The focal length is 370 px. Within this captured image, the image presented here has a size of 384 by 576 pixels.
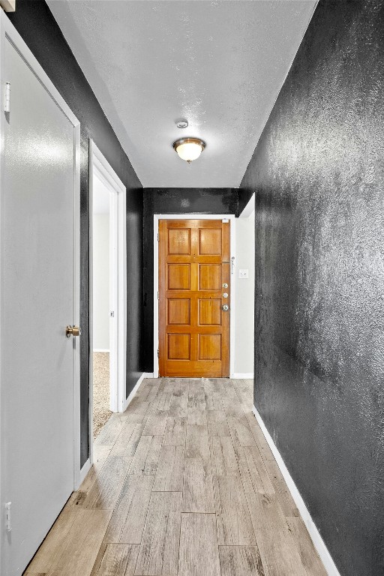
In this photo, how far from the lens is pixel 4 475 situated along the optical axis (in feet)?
4.16

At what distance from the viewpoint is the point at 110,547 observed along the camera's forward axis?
5.18ft

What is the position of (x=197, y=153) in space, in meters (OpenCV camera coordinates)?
(0.05, -1.16, 3.17)

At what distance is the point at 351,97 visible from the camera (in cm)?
123

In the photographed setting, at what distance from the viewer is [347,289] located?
1.27 m

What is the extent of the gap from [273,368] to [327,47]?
1827 mm

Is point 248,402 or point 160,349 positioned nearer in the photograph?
point 248,402

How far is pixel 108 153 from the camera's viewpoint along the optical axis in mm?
2814

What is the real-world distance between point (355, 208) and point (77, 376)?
162 cm

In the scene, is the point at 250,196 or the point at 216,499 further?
the point at 250,196

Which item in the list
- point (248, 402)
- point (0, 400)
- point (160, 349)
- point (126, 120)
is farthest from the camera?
point (160, 349)

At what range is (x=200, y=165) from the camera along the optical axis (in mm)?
3803

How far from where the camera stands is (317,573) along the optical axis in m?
1.45

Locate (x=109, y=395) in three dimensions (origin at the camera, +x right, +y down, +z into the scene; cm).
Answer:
(-79, 103, 353)

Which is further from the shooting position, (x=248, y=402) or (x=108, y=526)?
(x=248, y=402)

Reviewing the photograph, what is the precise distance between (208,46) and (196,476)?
239 cm

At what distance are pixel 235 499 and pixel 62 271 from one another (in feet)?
4.93

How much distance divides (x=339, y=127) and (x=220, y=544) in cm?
177

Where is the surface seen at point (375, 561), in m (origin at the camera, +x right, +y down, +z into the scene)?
(0.54, 0.80, 1.08)

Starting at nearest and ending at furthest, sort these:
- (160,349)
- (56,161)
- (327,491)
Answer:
(327,491) → (56,161) → (160,349)

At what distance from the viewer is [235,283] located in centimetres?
466

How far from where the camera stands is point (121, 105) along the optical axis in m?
2.53

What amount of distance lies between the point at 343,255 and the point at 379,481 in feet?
2.35
